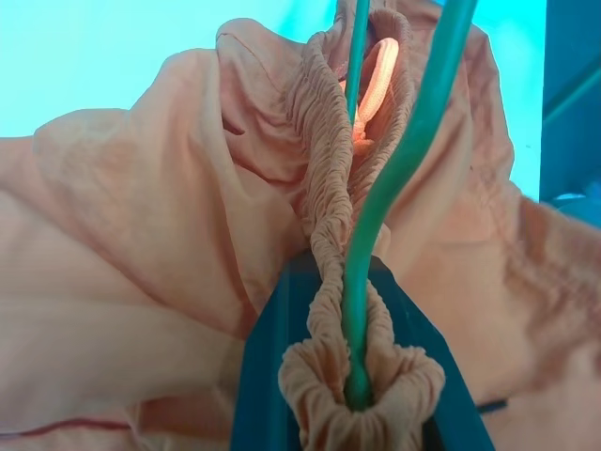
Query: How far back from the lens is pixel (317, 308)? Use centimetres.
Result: 6.3 cm.
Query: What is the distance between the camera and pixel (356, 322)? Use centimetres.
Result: Approximately 6.3 cm.
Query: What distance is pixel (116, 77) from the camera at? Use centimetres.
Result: The camera is 19.8 cm from pixel (116, 77).
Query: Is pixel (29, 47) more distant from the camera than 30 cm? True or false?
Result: False
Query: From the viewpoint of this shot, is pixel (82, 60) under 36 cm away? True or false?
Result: True
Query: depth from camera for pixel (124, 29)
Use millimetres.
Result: I'd say 218 mm.
